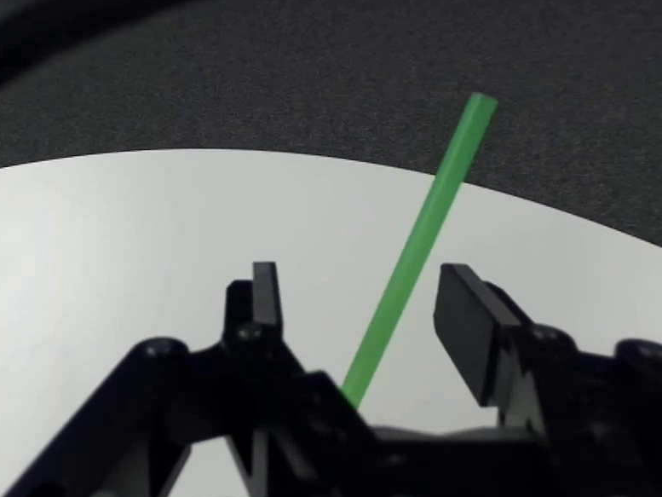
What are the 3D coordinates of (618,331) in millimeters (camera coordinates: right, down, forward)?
(174, 50, 392)

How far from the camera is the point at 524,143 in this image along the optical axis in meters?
1.731

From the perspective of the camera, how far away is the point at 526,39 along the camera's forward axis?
7.020 ft

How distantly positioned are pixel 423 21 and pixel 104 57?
1220 millimetres

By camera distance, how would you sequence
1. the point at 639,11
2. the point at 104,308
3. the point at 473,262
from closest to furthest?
the point at 104,308
the point at 473,262
the point at 639,11

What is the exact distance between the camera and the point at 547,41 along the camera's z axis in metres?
2.128

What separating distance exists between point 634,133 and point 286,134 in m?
0.971

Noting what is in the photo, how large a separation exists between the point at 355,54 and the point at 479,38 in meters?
0.441

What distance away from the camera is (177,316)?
0.389m

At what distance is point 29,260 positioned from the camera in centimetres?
42.1

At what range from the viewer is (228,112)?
73.00 inches

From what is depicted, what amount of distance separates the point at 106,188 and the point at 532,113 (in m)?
1.599

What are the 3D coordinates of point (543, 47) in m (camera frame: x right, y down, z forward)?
(0.712, -0.689, 2.100)

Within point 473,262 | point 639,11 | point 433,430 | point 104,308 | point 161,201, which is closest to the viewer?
point 433,430

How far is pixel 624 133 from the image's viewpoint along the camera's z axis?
1.763m

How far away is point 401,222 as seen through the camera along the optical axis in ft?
1.491

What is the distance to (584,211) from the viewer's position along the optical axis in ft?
5.083

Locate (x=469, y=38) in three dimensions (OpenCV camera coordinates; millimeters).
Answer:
(484, -748, 2148)

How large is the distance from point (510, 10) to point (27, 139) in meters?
1.811

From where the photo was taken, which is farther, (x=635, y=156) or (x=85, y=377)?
(x=635, y=156)

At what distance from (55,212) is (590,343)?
39.9cm

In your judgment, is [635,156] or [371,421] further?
[635,156]

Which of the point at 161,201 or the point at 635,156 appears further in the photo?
the point at 635,156
